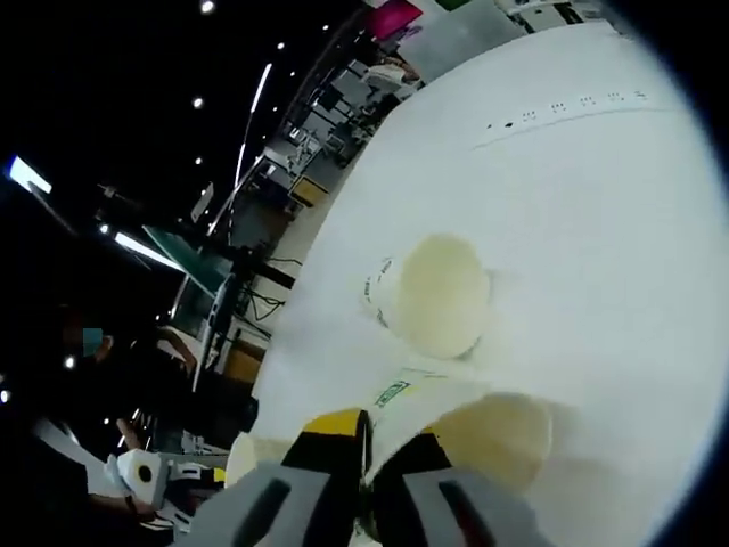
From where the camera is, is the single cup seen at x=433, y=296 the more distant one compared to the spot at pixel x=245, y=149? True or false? false
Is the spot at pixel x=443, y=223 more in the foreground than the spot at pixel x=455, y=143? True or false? true
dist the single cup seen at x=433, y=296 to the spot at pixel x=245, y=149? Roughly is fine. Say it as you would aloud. five hundred ninety-four centimetres
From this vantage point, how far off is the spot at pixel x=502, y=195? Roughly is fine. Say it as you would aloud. eighteen centimetres
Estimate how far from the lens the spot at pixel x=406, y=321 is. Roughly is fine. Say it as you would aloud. fourteen centimetres
